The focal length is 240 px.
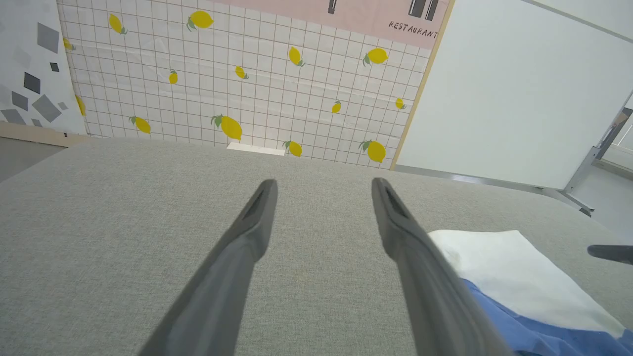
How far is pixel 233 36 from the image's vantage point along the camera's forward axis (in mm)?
795

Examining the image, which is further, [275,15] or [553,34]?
[553,34]

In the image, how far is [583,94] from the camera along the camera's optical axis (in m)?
1.088

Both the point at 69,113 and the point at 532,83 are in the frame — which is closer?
the point at 69,113

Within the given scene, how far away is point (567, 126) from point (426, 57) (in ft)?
3.149

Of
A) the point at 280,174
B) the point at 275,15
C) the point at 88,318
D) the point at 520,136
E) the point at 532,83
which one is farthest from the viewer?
the point at 520,136

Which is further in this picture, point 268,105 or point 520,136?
point 520,136

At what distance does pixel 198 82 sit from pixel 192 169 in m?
0.632

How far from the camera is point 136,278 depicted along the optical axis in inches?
8.19

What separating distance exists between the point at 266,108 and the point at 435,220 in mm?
739

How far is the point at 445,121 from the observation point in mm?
1136

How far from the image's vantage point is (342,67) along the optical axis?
85.4cm

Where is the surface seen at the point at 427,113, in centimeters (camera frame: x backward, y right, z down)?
(-111.4, 51.9, -25.9)

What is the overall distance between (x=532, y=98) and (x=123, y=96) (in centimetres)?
176.0

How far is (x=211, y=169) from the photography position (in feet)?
1.247

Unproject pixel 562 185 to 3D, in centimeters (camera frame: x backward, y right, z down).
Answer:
(-134.2, 143.8, 9.6)

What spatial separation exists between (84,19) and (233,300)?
1.137 metres

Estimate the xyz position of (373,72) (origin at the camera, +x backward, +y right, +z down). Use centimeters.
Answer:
(-86.5, 20.6, -34.7)

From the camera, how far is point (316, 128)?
963 millimetres

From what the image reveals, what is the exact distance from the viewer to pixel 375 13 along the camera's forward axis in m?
0.779

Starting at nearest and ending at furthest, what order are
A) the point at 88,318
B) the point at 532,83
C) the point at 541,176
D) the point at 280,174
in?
the point at 88,318, the point at 280,174, the point at 532,83, the point at 541,176

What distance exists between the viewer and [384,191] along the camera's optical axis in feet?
0.314

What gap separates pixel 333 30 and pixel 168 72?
0.597 m
